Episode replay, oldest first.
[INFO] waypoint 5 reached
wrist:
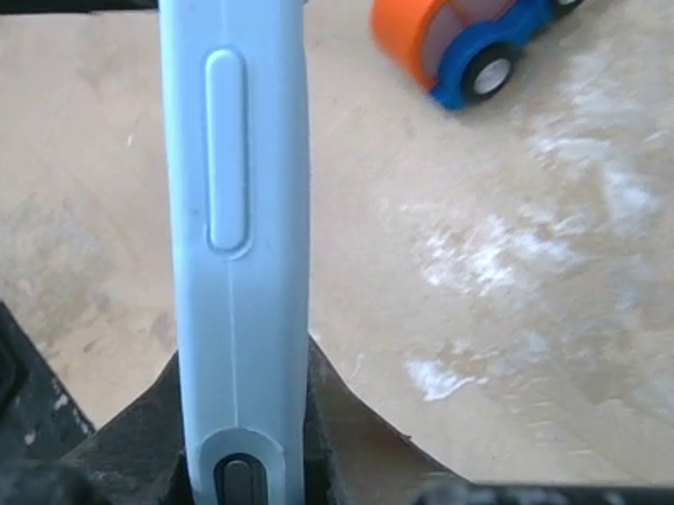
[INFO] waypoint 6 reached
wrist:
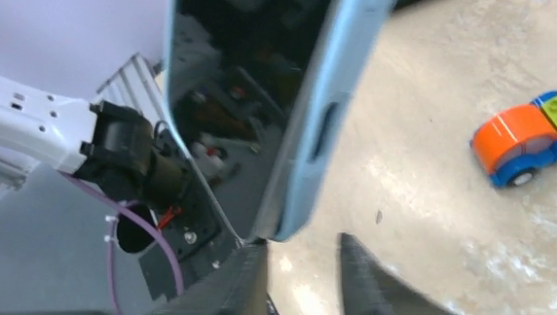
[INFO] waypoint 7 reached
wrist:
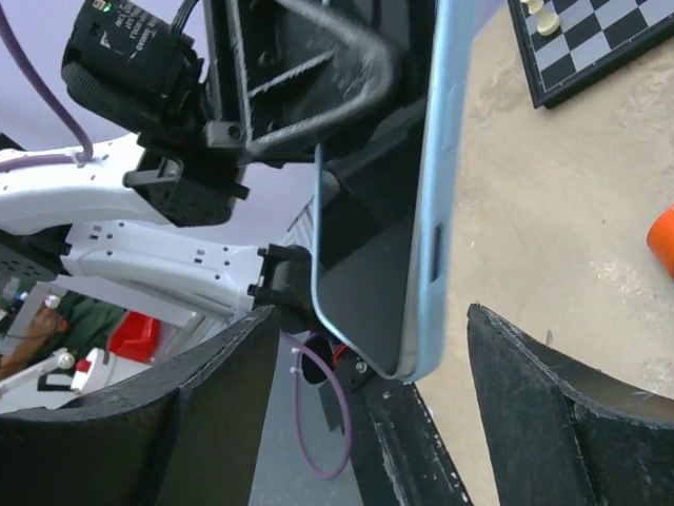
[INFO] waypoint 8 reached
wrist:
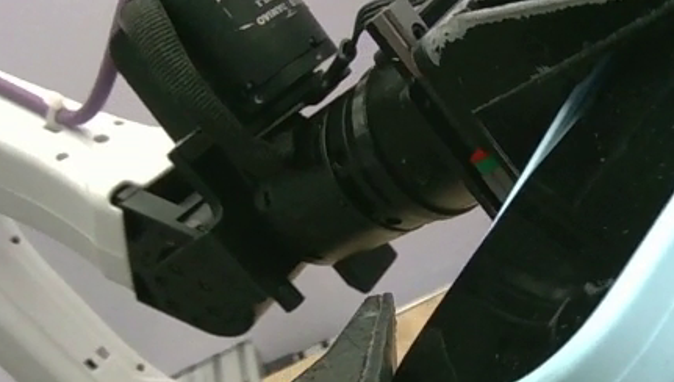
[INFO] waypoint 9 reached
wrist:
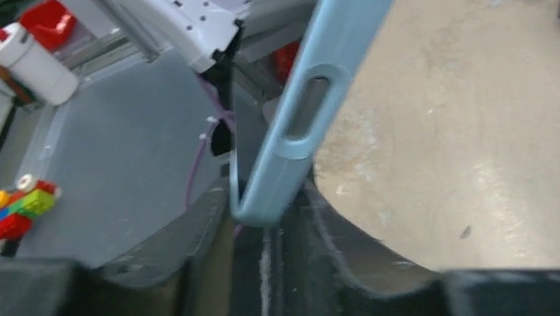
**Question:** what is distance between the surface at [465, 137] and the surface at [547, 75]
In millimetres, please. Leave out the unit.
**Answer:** 105

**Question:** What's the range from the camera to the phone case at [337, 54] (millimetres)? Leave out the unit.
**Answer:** 80

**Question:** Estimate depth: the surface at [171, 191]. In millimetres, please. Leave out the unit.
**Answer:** 608

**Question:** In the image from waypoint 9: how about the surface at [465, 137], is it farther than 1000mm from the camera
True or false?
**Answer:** false

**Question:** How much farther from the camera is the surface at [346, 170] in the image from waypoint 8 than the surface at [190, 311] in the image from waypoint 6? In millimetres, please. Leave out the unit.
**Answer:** 148

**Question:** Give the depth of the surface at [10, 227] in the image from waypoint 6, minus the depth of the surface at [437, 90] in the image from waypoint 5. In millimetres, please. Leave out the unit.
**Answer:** 387

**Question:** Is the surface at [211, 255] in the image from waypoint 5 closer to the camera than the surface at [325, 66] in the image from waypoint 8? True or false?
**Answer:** true

